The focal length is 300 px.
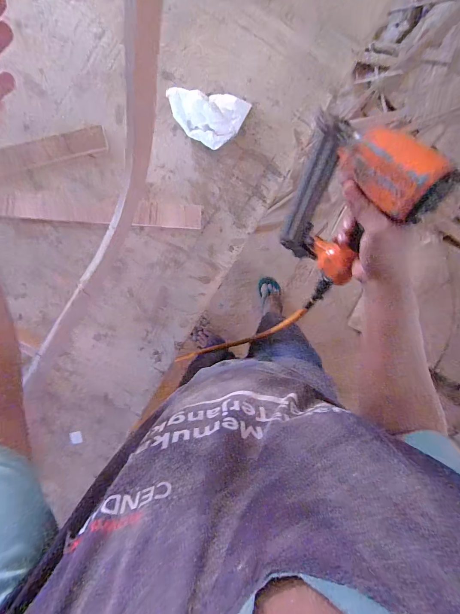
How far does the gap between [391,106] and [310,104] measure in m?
1.141

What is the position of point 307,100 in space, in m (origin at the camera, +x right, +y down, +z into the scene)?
(0.173, -0.463, 0.675)

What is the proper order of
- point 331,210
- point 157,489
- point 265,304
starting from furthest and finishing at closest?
point 265,304 → point 331,210 → point 157,489

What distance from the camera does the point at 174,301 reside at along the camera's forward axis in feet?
2.195

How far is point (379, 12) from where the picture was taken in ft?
2.171

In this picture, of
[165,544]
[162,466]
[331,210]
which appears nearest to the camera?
[165,544]

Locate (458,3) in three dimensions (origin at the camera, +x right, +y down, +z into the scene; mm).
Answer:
(1065, -1415, 1405)

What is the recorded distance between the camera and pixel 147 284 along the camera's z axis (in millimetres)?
664

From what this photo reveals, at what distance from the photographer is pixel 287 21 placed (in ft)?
2.159

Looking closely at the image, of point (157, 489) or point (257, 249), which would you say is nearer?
point (157, 489)

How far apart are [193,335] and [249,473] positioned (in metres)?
1.210

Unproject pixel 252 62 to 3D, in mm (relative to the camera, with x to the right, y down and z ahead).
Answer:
(51, -539, 663)

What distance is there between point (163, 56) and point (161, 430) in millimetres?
749

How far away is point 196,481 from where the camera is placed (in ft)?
0.777

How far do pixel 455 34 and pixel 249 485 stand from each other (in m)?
2.166

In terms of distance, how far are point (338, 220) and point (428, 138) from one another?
1.615m

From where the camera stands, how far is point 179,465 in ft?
0.848

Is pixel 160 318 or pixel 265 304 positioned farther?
pixel 265 304

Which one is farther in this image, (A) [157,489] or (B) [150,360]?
(B) [150,360]

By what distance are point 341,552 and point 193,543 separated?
0.089m

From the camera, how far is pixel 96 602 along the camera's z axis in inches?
6.75

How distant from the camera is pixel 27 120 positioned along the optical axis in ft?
2.090

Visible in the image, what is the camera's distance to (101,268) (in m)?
0.640
